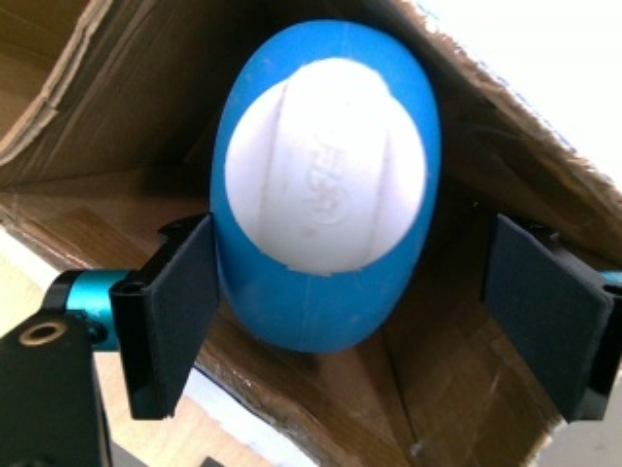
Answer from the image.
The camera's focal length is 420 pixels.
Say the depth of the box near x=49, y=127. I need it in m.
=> The box near x=49, y=127 sits 0.102m from the camera.
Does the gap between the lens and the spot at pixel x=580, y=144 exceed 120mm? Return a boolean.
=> True
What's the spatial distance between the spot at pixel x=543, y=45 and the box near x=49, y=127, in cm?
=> The segment joining the spot at pixel x=543, y=45 and the box near x=49, y=127 has a length of 25.1cm.
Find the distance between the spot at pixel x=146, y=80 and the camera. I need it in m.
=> From the lens, the spot at pixel x=146, y=80 is about 0.139m away.
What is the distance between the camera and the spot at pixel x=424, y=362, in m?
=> From where the picture was taken, the spot at pixel x=424, y=362 is about 0.187m away.
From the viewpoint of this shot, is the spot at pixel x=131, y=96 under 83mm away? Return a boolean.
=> False
